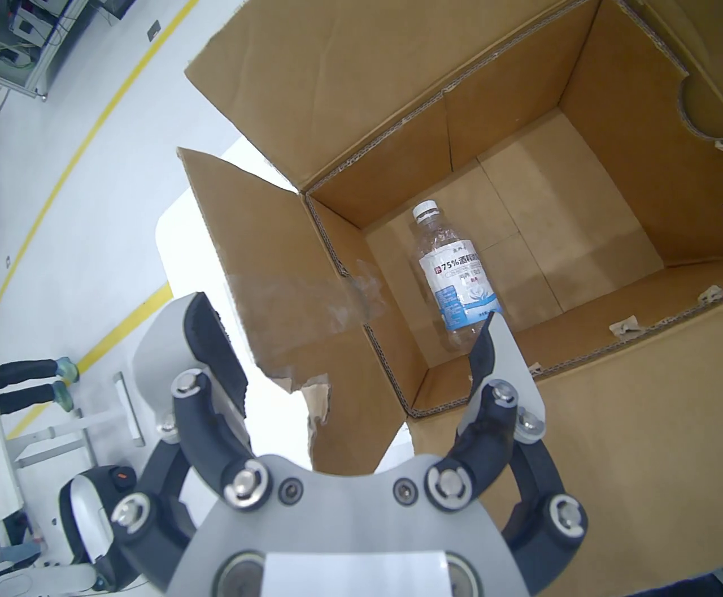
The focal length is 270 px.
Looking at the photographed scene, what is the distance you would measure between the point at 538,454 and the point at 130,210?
2093mm

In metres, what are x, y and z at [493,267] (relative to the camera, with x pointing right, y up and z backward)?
(0.179, 0.043, -0.337)

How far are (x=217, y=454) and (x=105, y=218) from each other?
2.268 metres

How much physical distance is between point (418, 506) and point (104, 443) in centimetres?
246.7

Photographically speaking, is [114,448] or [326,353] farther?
[114,448]

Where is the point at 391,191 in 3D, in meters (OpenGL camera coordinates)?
(0.048, 0.133, -0.327)

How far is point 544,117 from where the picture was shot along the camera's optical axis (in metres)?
0.308

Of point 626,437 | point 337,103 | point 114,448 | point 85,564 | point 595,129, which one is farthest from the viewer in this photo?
point 114,448

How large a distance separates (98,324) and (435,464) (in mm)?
2315

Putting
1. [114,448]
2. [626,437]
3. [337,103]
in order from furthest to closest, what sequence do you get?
[114,448], [337,103], [626,437]

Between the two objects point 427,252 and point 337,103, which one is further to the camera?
point 427,252

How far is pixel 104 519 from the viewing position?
126.9 cm

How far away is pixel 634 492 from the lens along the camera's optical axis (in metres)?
0.142

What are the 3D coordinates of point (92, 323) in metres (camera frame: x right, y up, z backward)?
(-1.712, -0.145, -1.691)

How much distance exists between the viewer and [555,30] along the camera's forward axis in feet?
0.623

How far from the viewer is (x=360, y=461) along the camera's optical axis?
0.578ft

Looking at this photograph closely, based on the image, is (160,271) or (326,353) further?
(160,271)

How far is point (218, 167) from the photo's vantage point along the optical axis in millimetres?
180

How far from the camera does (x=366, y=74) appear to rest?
0.186 metres

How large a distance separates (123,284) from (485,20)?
202.5 centimetres

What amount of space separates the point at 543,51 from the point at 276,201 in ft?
0.851

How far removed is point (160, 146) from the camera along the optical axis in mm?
1449

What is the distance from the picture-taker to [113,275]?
1.606 m
